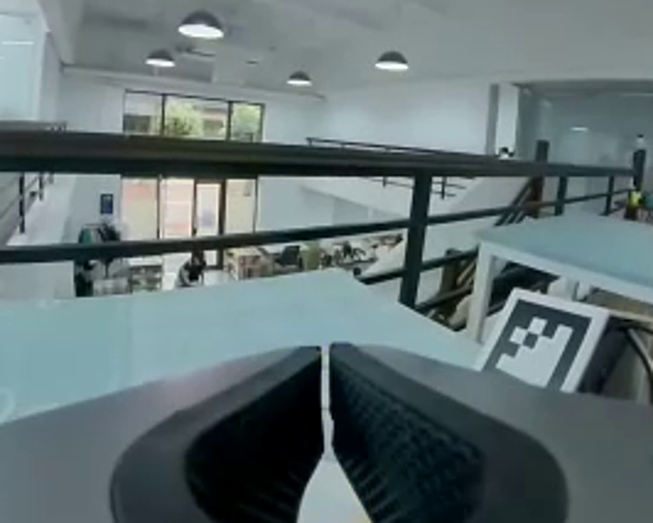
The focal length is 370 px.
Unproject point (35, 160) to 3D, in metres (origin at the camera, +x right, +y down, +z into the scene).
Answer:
(-0.541, -0.160, 0.560)

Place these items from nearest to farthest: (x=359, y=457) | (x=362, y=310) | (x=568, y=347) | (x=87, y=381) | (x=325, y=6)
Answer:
(x=359, y=457) < (x=568, y=347) < (x=87, y=381) < (x=362, y=310) < (x=325, y=6)

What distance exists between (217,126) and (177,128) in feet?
2.11

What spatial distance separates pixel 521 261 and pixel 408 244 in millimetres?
378

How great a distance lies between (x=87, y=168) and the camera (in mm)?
631

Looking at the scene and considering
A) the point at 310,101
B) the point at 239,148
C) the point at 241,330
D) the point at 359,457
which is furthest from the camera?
the point at 310,101

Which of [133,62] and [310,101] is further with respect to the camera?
[310,101]

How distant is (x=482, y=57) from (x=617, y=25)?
190.0 cm

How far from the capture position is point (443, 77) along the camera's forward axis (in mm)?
4960

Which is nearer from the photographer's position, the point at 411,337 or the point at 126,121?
the point at 411,337

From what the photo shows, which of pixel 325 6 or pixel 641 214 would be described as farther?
pixel 325 6

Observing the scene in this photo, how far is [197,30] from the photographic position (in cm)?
310.1

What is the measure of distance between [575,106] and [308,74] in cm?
431.3

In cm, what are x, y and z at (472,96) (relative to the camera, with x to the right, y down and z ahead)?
(221.8, -238.4, 489.0)

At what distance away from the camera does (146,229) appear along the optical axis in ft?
19.35

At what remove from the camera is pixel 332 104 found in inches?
227.78

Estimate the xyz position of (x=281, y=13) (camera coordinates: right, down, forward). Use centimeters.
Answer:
(-70.8, -372.7, 471.9)

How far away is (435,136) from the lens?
209.01 inches

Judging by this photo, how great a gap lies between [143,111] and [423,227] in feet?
17.89

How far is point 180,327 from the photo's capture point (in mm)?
532

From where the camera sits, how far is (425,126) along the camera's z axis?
5.35 m

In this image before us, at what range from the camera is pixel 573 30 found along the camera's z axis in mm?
3600

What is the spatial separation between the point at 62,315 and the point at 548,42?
18.301 feet
